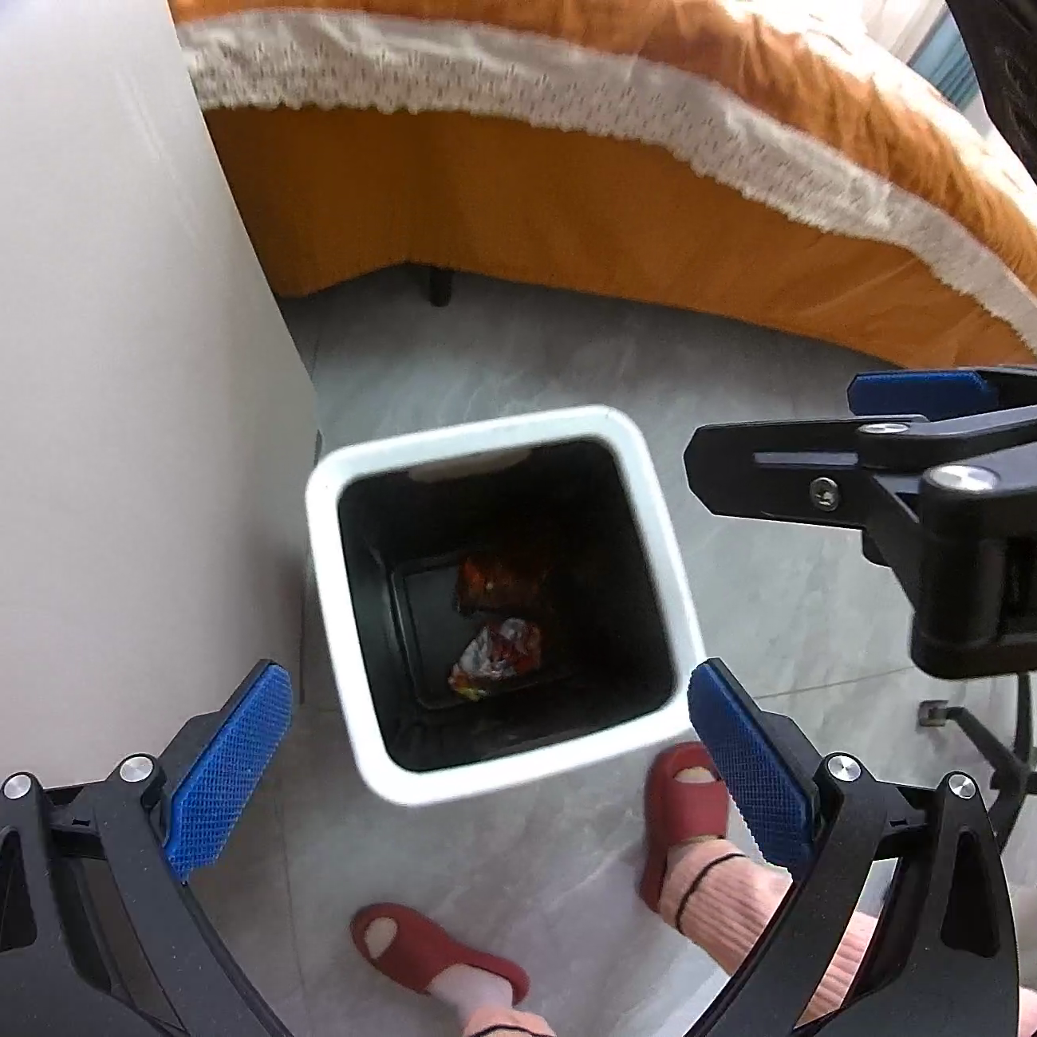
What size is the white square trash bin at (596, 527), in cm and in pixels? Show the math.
True size ~ 20.6 cm
Edges: (467, 424), (544, 776)
Size in the image = sqrt((544 - 467)**2 + (776 - 424)**2) = 360 px
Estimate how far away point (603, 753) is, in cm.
25.1
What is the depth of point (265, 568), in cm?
36.5
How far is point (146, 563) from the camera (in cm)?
19.2
